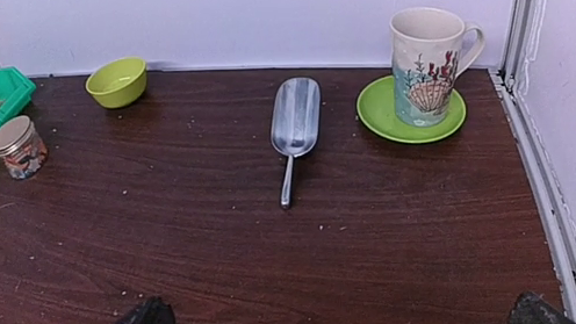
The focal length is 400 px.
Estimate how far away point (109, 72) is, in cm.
62.9
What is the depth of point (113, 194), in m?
0.458
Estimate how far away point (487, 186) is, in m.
0.442
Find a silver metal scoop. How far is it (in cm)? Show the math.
Pixel: (299, 94)
Endpoints: (272, 141), (315, 144)
Apparent size = √((315 - 272)² + (144 - 141)²) = 43 px
True size ≈ 5.3 cm
Distance from the camera = focal length × true size / apparent size = 400 × 5.3 / 43 = 49.3 cm
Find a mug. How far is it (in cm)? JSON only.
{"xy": [430, 59], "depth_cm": 44.5}
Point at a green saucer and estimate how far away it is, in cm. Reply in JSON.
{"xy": [376, 109], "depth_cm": 55.3}
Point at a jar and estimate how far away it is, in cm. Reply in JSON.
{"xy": [18, 144], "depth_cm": 45.5}
